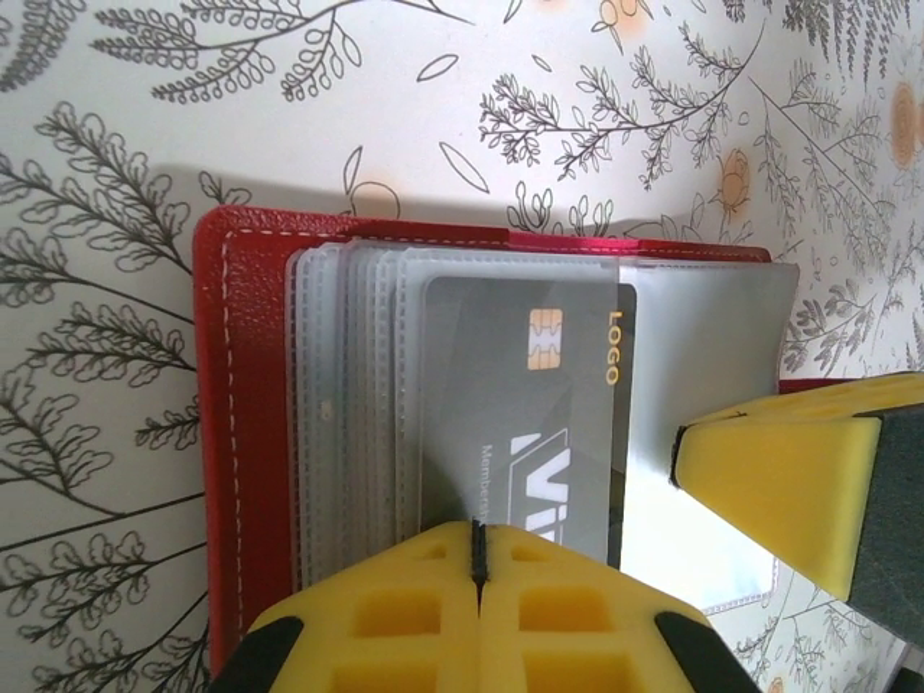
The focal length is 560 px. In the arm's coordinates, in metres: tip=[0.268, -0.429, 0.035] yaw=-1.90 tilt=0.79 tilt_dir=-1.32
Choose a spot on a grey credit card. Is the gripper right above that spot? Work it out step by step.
Grey credit card: pixel (517, 381)
Spot straight below the gripper: (417, 524)
Error right in the picture ≈ 0.009 m
Error up in the picture ≈ 0.029 m
Picture right, in the arm's axes = (cos(yaw), sin(yaw)) = (cos(-1.90), sin(-1.90)) = (-0.323, -0.946)
Picture up, in the arm's axes = (-sin(yaw), cos(yaw)) = (0.946, -0.323)
Move = error right × picture right + error up × picture up = 0.009 × (-0.323, -0.946) + 0.029 × (0.946, -0.323) = (0.025, -0.018) m
Target = tip + move = (0.268, -0.429) + (0.025, -0.018) = (0.293, -0.447) m
Distance to move = √(0.025² + (-0.018)²) = 0.031 m
Lined up (within 0.02 m)? 0.031 ≥ 0.02, so no
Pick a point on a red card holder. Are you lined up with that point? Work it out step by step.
Red card holder: pixel (246, 246)
Spot straight below the gripper: (417, 524)
Error right in the picture ≈ -0.033 m
Error up in the picture ≈ 0.050 m
Picture right, in the arm's axes = (cos(yaw), sin(yaw)) = (cos(-1.90), sin(-1.90)) = (-0.323, -0.946)
Picture up, in the arm's axes = (-sin(yaw), cos(yaw)) = (0.946, -0.323)
Move = error right × picture right + error up × picture up = -0.033 × (-0.323, -0.946) + 0.050 × (0.946, -0.323) = (0.058, 0.015) m
Target = tip + move = (0.268, -0.429) + (0.058, 0.015) = (0.326, -0.414) m
Distance to move = √(0.058² + 0.015²) = 0.060 m
Lined up (within 0.02 m)? 0.060 ≥ 0.02, so no
